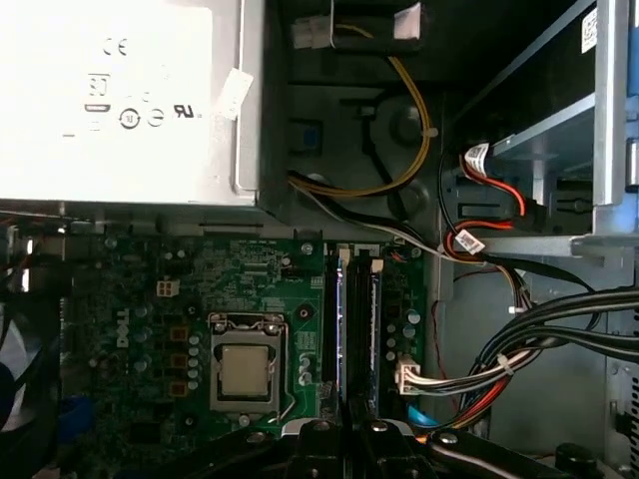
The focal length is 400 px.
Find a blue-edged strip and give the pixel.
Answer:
[339, 330]

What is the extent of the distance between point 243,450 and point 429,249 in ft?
0.621

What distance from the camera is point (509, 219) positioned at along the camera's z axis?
200 mm

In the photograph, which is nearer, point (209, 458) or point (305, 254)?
point (209, 458)

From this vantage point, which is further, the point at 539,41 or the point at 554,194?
the point at 554,194

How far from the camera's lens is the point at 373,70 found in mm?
248

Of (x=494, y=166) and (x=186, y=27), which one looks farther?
(x=494, y=166)

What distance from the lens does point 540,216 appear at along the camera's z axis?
0.633ft

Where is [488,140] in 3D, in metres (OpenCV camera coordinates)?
(0.091, -0.056, 0.209)

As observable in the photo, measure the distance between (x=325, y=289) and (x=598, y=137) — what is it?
0.172m

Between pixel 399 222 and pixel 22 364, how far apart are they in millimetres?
228

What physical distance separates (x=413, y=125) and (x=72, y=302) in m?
0.262

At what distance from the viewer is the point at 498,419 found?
0.934 ft

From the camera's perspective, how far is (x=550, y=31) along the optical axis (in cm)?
15.6

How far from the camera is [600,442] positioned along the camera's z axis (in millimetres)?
287

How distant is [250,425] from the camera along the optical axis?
26.3cm

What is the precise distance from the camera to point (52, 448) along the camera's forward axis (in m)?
0.208

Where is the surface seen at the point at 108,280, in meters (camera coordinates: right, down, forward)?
(-0.141, 0.024, 0.264)
